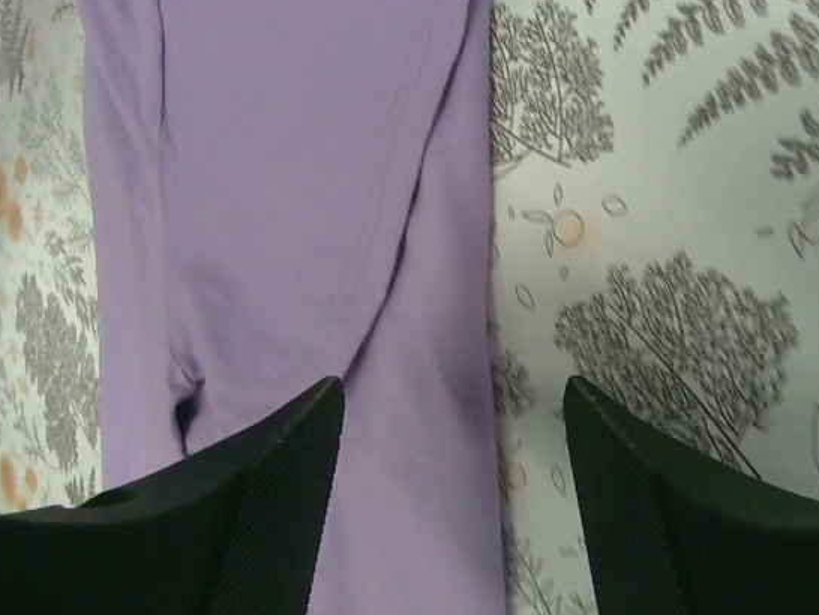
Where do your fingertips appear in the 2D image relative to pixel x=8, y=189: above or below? below
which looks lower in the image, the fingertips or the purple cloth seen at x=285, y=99 the fingertips
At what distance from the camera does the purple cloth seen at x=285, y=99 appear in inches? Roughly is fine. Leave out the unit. 9
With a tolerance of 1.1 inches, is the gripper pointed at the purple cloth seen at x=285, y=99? no
